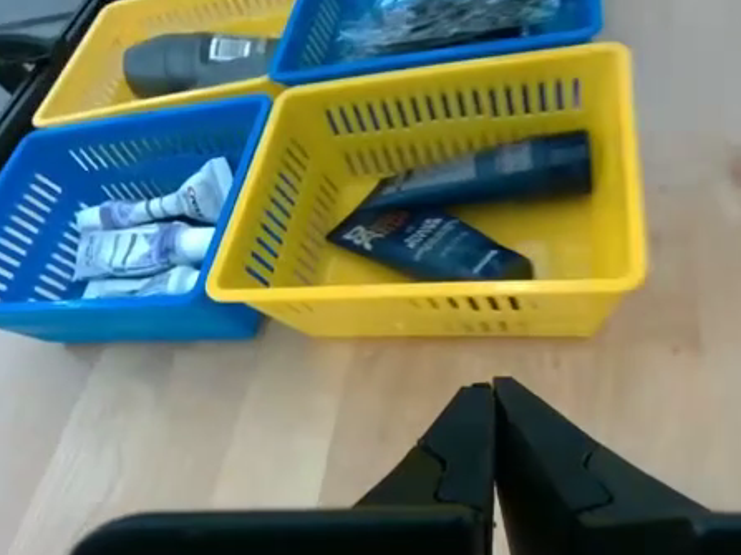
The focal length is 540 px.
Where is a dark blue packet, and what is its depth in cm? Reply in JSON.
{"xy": [537, 166], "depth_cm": 22.7}
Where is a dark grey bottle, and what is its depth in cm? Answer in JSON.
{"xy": [179, 62], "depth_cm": 31.4}
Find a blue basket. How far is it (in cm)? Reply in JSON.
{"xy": [80, 164], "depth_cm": 29.1}
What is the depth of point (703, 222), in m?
0.22
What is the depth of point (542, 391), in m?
0.20
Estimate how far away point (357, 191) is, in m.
0.27
